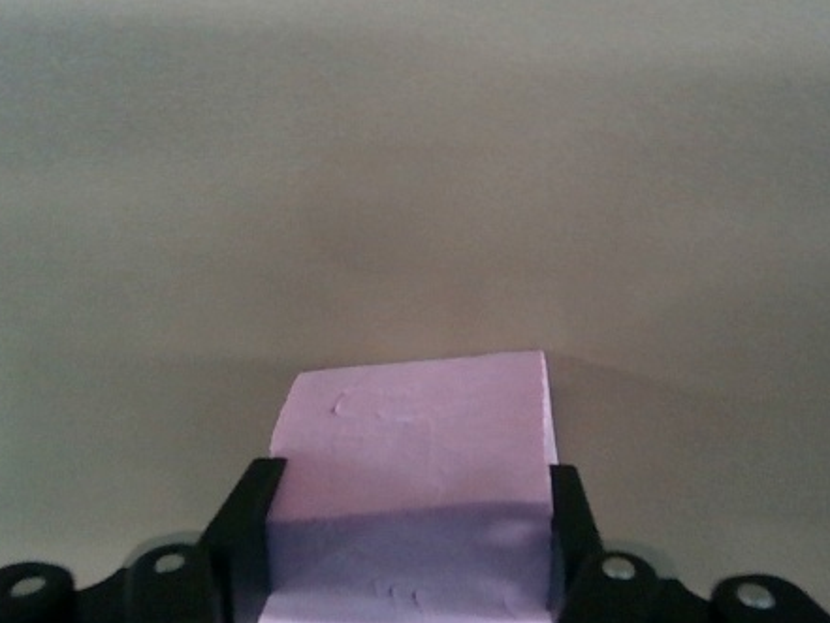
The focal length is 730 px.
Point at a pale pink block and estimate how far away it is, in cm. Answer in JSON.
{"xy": [409, 518], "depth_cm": 13.5}
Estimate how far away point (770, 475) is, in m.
0.191
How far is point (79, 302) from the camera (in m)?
0.182
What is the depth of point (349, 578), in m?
0.137
